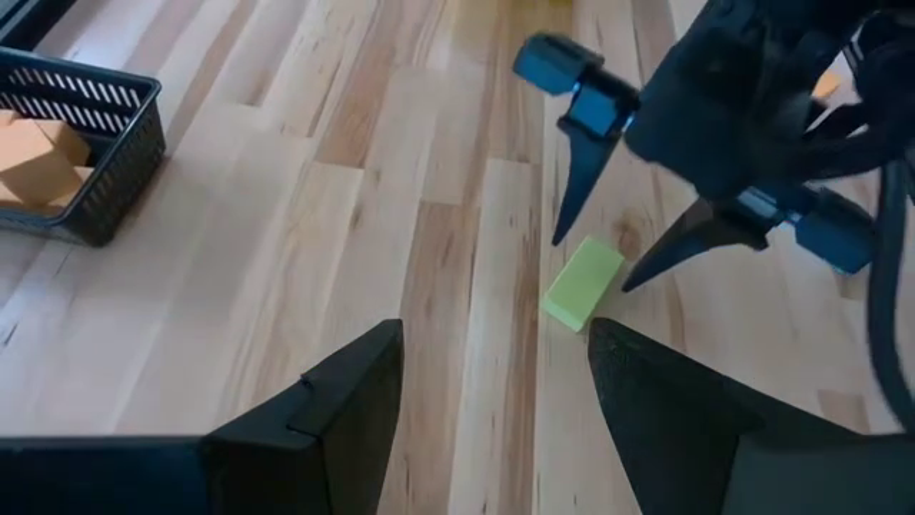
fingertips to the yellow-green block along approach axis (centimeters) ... 17
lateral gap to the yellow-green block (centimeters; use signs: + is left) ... -6
